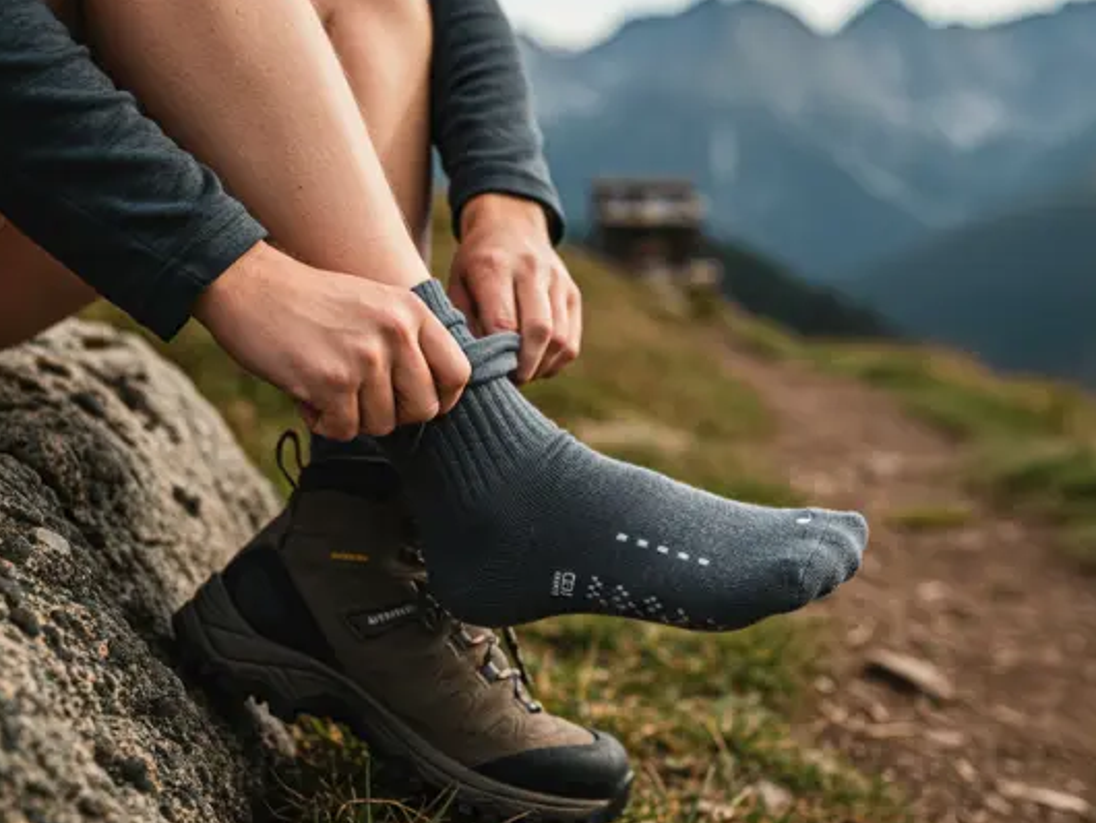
(1) What width must the gripper clear to close on the grey hiking sock at pixel (x=592, y=522)?
Solution: Approximately 8.5 cm
(2) I need the width of the ribbed sock cuff at pixel (x=476, y=412).
Solution: Approximately 8.3 cm
(3) Estimate how far the sleeve cuff at pixel (x=195, y=273) lies from the grey hiking sock at pixel (x=592, y=522) in the physical scene.
Solution: Approximately 23.9 cm
(4) Is the small stone on trail at pixel (x=910, y=673) or the ribbed sock cuff at pixel (x=476, y=412) the nearer one?
Solution: The ribbed sock cuff
(5) Which is closest to the camera between the hiking boot at pixel (x=389, y=658) and the sleeve cuff at pixel (x=195, y=273)?
Solution: The sleeve cuff
